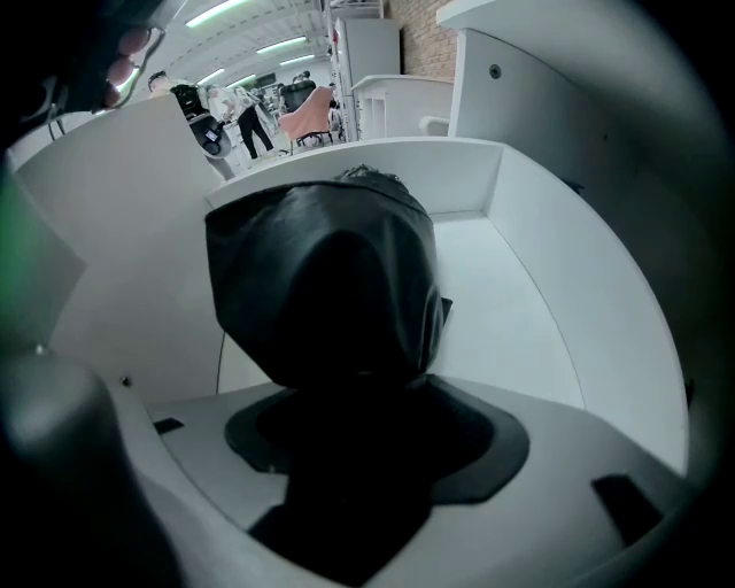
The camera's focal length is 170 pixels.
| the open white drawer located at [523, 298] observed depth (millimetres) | 116 |
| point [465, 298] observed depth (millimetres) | 125 |
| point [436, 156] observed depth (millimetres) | 123 |
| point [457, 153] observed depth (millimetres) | 120 |
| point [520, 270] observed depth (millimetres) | 129 |
